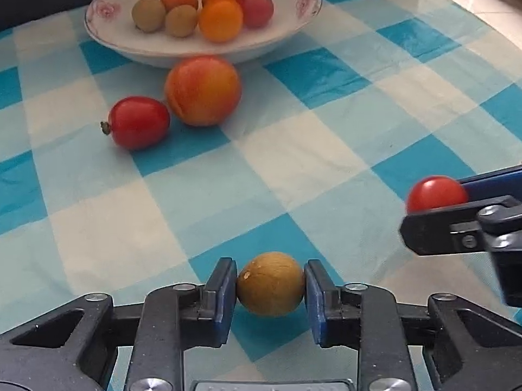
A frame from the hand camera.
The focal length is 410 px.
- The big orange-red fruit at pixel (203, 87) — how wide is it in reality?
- 4.3 centimetres
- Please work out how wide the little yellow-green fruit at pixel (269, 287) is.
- 2.6 centimetres
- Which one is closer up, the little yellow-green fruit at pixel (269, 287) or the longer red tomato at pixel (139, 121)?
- the little yellow-green fruit
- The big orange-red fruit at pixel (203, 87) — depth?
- 21.3 centimetres
